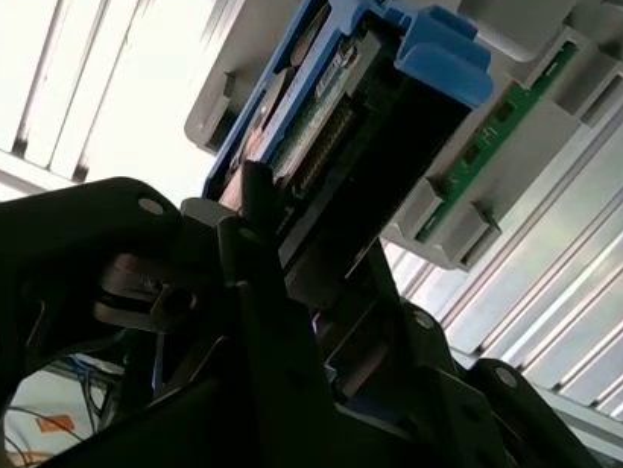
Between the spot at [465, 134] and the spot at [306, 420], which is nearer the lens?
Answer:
The spot at [306, 420].
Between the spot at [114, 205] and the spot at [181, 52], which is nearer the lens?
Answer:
The spot at [114, 205].
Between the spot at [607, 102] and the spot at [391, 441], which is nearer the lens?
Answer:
The spot at [391, 441].
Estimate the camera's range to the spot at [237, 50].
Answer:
0.339 m.
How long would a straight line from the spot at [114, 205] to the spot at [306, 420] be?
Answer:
0.053 m.
